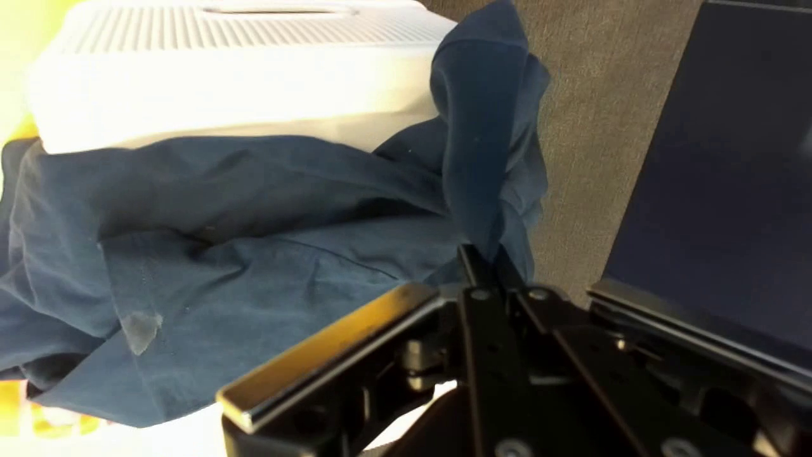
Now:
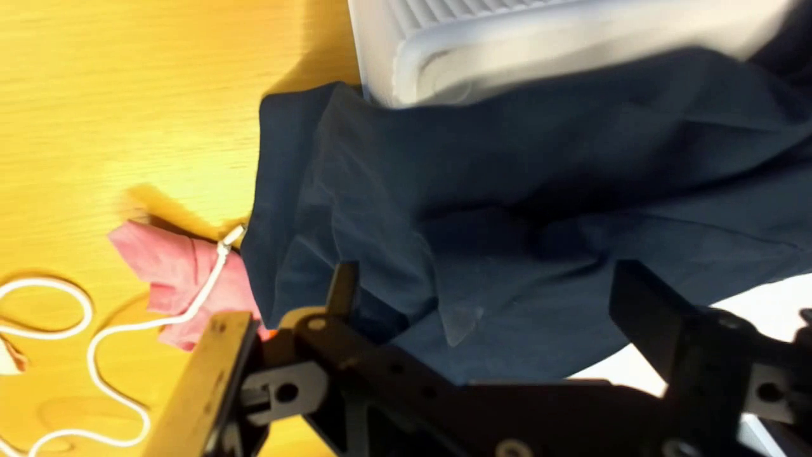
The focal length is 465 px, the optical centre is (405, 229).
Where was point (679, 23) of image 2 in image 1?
[258, 74]
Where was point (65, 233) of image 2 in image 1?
out of view
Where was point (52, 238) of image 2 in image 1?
out of view
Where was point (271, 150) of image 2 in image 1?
out of view
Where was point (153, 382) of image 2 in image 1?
out of view
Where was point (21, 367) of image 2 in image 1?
out of view
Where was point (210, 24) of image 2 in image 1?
out of view
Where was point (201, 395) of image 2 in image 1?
on the gripper
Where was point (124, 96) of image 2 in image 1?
out of view
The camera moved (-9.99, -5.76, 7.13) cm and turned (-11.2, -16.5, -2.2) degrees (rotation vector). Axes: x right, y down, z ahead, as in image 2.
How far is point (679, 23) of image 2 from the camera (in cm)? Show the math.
Match in image 1: (258, 74)
Lens distortion: small
With the camera's turn undone = (258, 74) rotated by (11.2, 16.5, 2.2) degrees = (398, -29)
Shift in x = 398 - 679 = -281 px
Pixels from centre = 398 - 405 = -7 px
Depth = (focal length * move right - pixels from centre * move ahead) / shift = (465 * (-9.99) - (-7) * 7.13) / (-281) = (-4645.35 - (-49.91)) / (-281) = -4595.44 / (-281) = 16.4 cm
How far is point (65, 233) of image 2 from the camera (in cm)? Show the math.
Match in image 1: out of view, so can't triangulate
Depth ~ 37.2 cm
